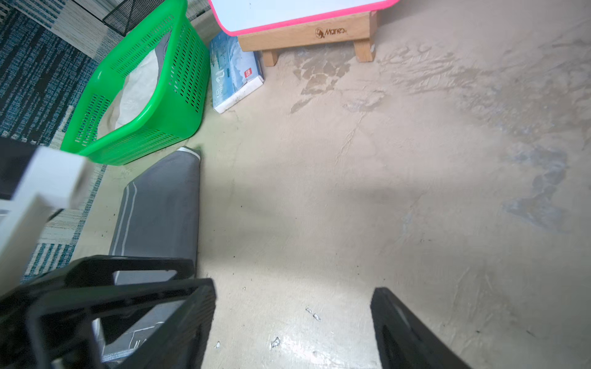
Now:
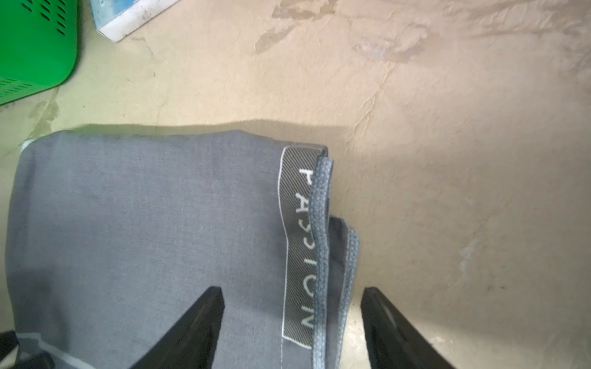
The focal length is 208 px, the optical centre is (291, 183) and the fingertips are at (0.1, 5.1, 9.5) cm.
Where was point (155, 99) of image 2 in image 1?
[236, 140]
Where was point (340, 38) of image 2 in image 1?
[336, 101]
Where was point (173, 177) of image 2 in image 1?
[241, 178]
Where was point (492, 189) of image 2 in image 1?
[421, 179]
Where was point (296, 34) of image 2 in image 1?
[312, 102]
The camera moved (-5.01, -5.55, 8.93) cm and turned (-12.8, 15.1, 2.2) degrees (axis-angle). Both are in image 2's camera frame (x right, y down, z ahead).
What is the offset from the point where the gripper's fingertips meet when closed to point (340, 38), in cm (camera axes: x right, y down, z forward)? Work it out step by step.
Match in image 1: (336, 101)
Lens distortion: small
Corrected for the turn = (336, 101) rotated by (12.8, -15.1, -2.2) degrees = (278, 43)
Parallax in x = 278 − 340 = -62 px
Pixels from centre = 278 − 291 = -13 px
Depth = (focal length × move right − pixels from centre × move ahead) ÷ parallax = (208 × (-5.01) − (-13) × 8.93) ÷ (-62) = (-1042.08 − (-116.09)) ÷ (-62) = -925.99 ÷ (-62) = 14.9 cm
Right of the camera ≈ 3.5 cm
Down from the camera ≈ -9.7 cm
Offset = (right, down, depth) − fingertips = (3.5, -9.7, 14.9) − (0.1, 5.1, 9.5) = (3.4, -14.8, 5.4) cm
Between the fingers? no
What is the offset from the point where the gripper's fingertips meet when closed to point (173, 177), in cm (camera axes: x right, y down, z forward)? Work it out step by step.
Match in image 1: (241, 178)
Lens distortion: small
Corrected for the turn = (241, 178) rotated by (12.8, -15.1, -2.2) degrees = (173, 130)
Parallax in y = 130 − 177 = -47 px
Pixels from centre = 130 − 183 = -53 px
Depth = (focal length × move down − pixels from centre × move ahead) ÷ parallax = (208 × (-5.55) − (-53) × 8.93) ÷ (-47) = (-1154.4 − (-473.29)) ÷ (-47) = -681.11 ÷ (-47) = 14.5 cm
Right of the camera = (x − centre x) × depth ÷ focal length = (173 − 291) × 14.5 ÷ 208 = -8.2 cm
Down from the camera = (y − centre y) × depth ÷ focal length = (177 − 183) × 14.5 ÷ 208 = -0.4 cm
Offset = (right, down, depth) − fingertips = (-8.2, -0.4, 14.5) − (0.1, 5.1, 9.5) = (-8.3, -5.5, 5.0) cm
Between the fingers? no
